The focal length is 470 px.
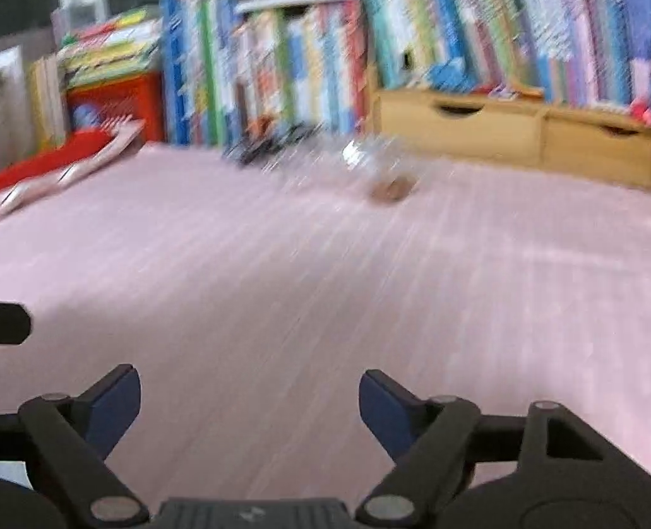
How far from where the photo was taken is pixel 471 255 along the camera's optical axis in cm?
37.5

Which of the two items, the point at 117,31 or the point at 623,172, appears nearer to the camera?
the point at 623,172

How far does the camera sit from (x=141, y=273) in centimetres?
36.9

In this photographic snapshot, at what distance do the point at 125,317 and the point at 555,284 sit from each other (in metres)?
0.320

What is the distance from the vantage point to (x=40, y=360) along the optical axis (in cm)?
26.7

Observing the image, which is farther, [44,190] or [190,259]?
[44,190]

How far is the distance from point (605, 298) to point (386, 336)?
0.578ft

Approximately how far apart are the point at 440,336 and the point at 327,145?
282 mm

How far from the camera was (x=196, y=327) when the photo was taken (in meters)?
0.300

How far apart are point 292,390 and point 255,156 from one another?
0.452 meters

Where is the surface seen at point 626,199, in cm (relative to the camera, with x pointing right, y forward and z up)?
(36.8, 48.1, 7.6)

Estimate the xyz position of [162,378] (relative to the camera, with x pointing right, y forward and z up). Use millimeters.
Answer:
(-93, 256, -67)

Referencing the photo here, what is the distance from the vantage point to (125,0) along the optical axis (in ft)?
3.160

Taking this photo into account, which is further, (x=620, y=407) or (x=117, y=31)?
(x=117, y=31)

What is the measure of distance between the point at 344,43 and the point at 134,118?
39.0cm

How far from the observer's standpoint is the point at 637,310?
0.294 m

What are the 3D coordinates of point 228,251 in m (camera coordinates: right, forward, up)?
(-0.083, 0.399, 0.011)

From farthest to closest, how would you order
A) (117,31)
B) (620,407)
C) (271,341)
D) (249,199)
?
(117,31)
(249,199)
(271,341)
(620,407)

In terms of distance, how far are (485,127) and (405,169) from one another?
209 mm

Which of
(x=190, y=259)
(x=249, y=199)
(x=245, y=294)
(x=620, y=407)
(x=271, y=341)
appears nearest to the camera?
(x=620, y=407)

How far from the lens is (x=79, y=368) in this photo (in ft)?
0.861

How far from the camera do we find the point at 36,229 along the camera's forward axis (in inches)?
18.36

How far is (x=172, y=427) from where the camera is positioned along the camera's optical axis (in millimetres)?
224
